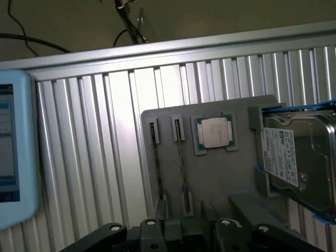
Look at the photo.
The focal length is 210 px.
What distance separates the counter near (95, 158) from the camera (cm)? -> The counter near (95, 158) appears at a camera distance of 32.2 cm.
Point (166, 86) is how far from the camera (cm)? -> Measured from the camera, point (166, 86) is 31.8 cm away.
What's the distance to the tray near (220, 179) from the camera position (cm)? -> The range from the camera to the tray near (220, 179) is 31.5 cm.
